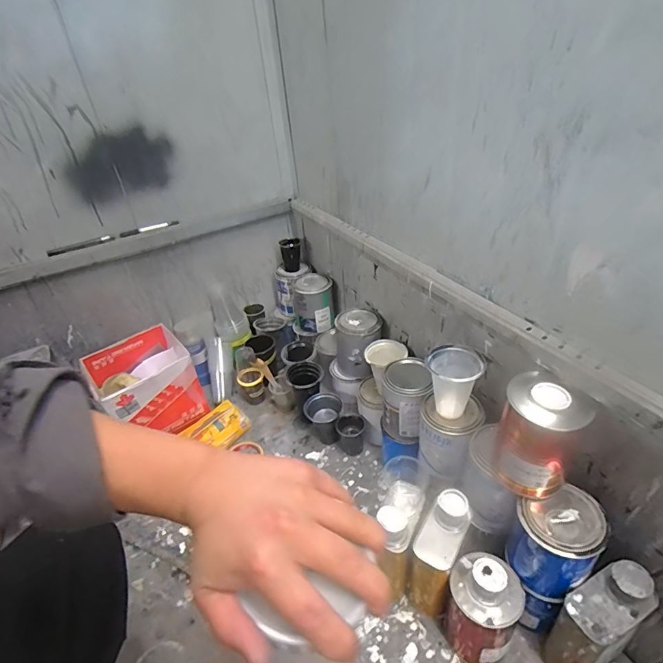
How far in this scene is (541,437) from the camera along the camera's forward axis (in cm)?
56.0

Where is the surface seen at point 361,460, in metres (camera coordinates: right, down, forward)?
(0.070, 0.301, 0.978)

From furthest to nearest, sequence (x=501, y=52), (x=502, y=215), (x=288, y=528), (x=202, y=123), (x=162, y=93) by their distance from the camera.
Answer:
(x=202, y=123), (x=162, y=93), (x=502, y=215), (x=501, y=52), (x=288, y=528)

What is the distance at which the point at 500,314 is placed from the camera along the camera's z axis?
0.61 meters

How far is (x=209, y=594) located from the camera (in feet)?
0.87

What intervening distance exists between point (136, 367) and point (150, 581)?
0.56m

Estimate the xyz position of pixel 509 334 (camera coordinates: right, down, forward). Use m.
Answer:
(0.251, 0.005, 0.594)

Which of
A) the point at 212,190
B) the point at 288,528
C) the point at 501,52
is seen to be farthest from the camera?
the point at 212,190

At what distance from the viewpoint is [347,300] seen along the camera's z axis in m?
1.11

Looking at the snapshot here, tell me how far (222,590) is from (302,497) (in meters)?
0.07

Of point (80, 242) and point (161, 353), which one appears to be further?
point (161, 353)

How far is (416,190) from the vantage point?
72.8cm

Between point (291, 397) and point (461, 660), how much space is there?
2.142ft

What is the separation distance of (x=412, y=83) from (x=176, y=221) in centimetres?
65.3

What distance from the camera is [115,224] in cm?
101.8

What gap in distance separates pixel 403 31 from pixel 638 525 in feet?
2.51

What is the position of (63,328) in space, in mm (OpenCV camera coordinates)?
(-681, -7, 1064)

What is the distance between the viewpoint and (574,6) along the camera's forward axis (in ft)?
1.36

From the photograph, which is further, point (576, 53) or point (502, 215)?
point (502, 215)

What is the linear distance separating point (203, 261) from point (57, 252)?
1.083 ft

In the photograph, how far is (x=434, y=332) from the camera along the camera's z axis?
82.5cm

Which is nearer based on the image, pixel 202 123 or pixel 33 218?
pixel 33 218

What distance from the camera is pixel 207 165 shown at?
1112 millimetres
